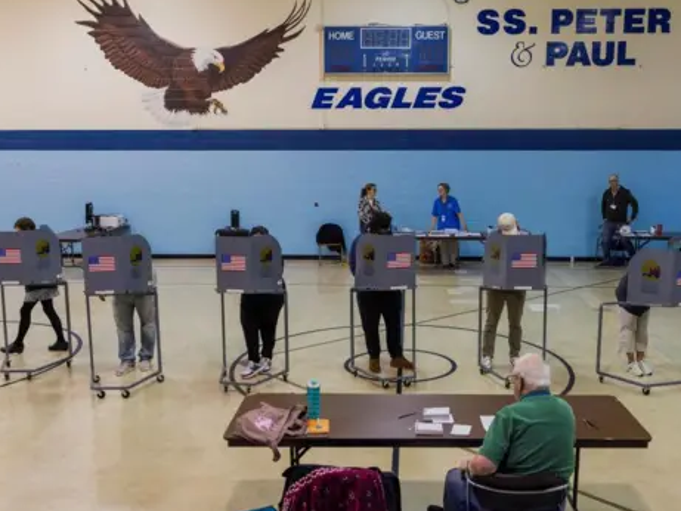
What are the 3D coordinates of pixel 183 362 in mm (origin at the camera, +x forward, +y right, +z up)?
(6606, -1532, -1054)

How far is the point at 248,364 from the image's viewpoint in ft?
20.0

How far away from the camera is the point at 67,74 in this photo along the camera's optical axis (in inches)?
496

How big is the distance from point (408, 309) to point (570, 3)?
22.3 feet

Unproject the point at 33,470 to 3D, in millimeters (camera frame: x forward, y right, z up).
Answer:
(4456, -1996, -1402)

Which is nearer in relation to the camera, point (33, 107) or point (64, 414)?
point (64, 414)

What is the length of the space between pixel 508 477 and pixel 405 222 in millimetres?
10110

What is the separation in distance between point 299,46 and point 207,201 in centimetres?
339

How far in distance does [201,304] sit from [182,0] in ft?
20.6

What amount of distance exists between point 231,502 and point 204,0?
1042 centimetres

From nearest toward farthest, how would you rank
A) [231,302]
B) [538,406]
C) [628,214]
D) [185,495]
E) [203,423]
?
[538,406]
[185,495]
[203,423]
[231,302]
[628,214]

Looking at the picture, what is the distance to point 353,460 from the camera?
4.45 m

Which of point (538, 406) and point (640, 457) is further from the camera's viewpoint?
point (640, 457)

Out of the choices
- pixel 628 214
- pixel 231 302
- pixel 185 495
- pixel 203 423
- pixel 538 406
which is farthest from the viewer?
pixel 628 214

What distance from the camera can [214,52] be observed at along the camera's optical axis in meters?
12.3

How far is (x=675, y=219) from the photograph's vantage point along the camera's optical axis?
1201cm

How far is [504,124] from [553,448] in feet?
33.2

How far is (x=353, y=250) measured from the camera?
5.80m

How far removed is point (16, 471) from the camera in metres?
4.44

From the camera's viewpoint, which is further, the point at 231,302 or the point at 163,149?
the point at 163,149

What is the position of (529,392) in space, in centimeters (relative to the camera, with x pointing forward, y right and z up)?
(273, 80, -58)

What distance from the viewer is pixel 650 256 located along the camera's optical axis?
536cm

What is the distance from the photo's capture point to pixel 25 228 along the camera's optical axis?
20.8 ft
